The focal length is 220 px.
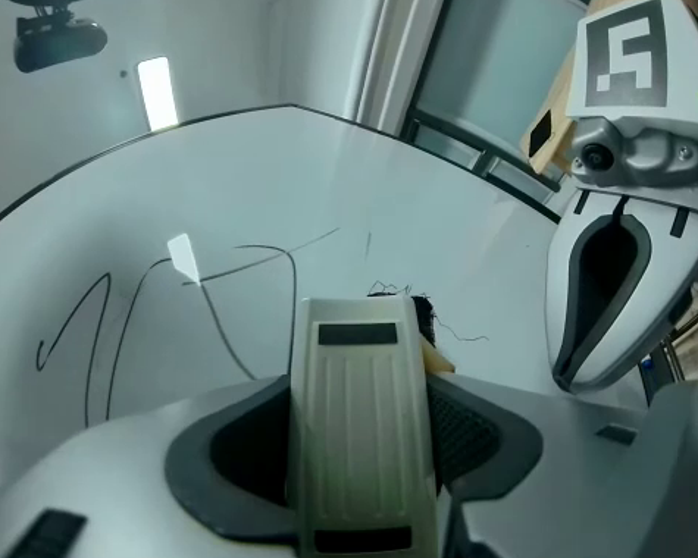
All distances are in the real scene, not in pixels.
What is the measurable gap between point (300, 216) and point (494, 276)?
20.5 centimetres

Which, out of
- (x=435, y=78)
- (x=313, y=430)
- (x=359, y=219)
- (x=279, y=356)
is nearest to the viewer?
(x=313, y=430)

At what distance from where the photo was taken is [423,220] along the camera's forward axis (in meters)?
0.242

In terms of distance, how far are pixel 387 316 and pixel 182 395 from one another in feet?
0.337

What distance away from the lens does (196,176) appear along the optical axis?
0.195 m

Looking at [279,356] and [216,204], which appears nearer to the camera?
[279,356]

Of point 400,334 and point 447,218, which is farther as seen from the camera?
point 447,218

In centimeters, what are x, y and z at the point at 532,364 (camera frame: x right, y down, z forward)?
(15.4, 7.3, 14.8)

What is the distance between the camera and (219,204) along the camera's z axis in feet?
0.577

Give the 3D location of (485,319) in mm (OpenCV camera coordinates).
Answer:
(115, 34, 168)

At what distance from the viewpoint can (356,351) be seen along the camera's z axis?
0.079 meters

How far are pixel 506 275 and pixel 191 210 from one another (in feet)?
1.050

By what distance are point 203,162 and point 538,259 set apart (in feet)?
1.543

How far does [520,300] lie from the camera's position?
0.197m

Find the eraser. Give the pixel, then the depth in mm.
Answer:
(359,428), 66 mm

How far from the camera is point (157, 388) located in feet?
0.267

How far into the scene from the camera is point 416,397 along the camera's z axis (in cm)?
7.3

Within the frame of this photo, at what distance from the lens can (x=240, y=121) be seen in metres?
0.347
